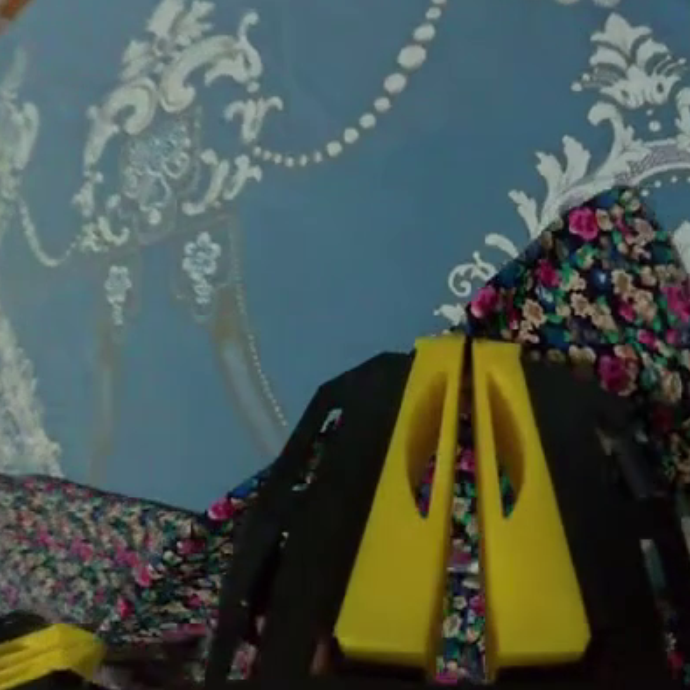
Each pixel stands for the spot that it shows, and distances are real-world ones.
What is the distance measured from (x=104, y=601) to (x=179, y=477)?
0.879 ft

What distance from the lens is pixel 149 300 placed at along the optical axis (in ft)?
2.096

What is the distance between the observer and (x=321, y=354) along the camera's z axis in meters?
0.490

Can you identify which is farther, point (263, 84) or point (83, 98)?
point (83, 98)

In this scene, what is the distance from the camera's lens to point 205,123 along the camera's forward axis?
0.612 metres

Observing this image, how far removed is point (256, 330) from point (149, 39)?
0.557 meters

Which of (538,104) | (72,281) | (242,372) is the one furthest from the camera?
(72,281)

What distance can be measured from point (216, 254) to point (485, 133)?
0.333m

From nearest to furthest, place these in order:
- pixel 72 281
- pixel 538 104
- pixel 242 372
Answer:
1. pixel 538 104
2. pixel 242 372
3. pixel 72 281

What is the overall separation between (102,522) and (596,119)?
77.1 centimetres

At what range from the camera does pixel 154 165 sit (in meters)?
0.659

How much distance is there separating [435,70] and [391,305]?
241 millimetres

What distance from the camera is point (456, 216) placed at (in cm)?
42.5

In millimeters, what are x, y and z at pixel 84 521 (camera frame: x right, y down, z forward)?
(-396, 249, 668)

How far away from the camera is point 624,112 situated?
34.9cm

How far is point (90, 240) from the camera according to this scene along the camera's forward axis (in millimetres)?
731

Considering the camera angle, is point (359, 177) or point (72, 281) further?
point (72, 281)

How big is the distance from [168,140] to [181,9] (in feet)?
0.796

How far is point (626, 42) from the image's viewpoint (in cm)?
34.8

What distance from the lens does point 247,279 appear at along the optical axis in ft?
1.800

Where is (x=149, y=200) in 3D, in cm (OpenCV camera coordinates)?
(-27.6, -19.6, 65.7)

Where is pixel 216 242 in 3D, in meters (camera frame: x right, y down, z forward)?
(-0.155, -0.120, 0.579)

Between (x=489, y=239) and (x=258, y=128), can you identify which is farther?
(x=258, y=128)
